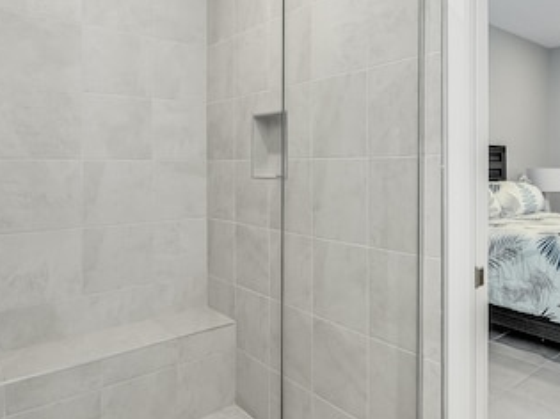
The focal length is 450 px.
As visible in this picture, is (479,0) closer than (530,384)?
Yes

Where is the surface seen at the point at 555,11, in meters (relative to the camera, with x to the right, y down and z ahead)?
(2.75, -1.98, 3.94)

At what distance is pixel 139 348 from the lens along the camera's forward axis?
2.20 m

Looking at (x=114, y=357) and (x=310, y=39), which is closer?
(x=310, y=39)

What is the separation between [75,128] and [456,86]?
182cm

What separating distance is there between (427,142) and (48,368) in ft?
5.73

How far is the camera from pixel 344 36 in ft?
3.55

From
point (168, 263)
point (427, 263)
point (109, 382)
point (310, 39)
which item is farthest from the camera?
point (168, 263)

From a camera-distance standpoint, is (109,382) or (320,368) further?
(109,382)

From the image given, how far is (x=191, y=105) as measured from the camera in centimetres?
258

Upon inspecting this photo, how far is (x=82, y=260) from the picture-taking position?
2.36m

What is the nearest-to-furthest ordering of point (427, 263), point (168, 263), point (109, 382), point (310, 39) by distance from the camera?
point (310, 39), point (427, 263), point (109, 382), point (168, 263)

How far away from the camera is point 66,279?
7.66 ft

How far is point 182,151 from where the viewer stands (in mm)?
2575

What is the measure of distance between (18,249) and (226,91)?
1.17 meters

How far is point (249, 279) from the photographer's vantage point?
2.32 metres

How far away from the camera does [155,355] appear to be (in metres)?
2.24

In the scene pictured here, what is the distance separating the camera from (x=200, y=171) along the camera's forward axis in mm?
2638

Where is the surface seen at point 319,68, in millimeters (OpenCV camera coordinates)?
(101, -340, 1052)

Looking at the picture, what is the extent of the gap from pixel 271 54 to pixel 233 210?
2.71 feet

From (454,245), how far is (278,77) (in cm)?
121

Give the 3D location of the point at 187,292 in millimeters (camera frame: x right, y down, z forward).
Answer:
(-468, 438, 2649)

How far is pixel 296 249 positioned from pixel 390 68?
0.55 metres
